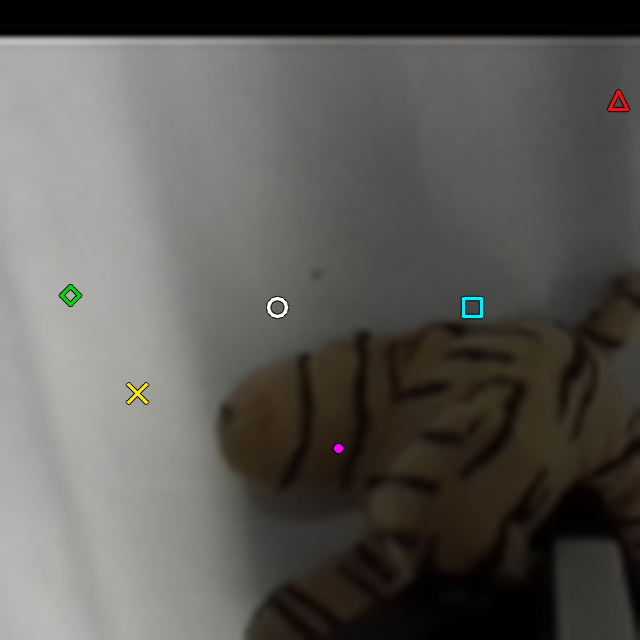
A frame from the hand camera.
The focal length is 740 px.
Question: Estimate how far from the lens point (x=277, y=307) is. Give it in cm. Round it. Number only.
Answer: 17

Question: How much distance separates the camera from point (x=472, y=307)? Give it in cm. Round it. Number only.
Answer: 17

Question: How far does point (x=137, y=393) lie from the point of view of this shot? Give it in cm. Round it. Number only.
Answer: 18

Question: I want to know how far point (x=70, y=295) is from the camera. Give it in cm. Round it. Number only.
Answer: 18

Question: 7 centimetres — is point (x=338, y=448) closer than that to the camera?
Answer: No

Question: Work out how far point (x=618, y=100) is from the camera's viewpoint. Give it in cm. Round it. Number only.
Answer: 17

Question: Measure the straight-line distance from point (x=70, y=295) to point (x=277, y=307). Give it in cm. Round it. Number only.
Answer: 5

